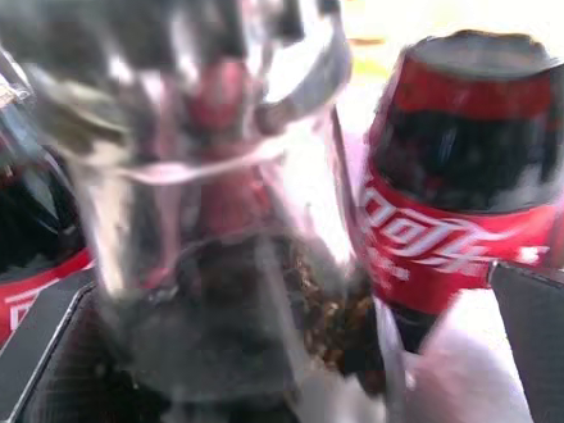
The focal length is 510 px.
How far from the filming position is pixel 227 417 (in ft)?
0.214

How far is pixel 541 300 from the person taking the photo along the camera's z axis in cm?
8.3

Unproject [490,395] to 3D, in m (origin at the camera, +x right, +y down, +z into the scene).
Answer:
(0.038, 0.033, 0.093)

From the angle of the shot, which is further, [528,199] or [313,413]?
[528,199]

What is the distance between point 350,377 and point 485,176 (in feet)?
0.208

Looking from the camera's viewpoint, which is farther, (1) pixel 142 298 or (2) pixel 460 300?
(2) pixel 460 300

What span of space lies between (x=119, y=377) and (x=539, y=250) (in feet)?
0.343

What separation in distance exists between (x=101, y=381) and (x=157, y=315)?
18 mm

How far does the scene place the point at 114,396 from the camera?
0.073m

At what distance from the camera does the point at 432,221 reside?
12.1 cm

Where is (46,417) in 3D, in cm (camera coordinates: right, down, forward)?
(-2.9, 2.5, 5.8)

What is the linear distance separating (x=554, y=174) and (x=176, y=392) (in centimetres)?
9.6

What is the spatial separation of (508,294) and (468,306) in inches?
0.64

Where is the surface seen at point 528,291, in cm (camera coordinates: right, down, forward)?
(4.1, 1.3, 8.7)

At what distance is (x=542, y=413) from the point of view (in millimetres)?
81

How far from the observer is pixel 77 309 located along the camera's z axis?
0.229 ft

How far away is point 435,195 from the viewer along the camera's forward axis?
119 millimetres

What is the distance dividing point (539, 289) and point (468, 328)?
0.023 metres

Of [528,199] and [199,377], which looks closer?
[199,377]

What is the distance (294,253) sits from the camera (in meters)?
0.066

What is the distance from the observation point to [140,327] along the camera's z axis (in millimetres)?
66
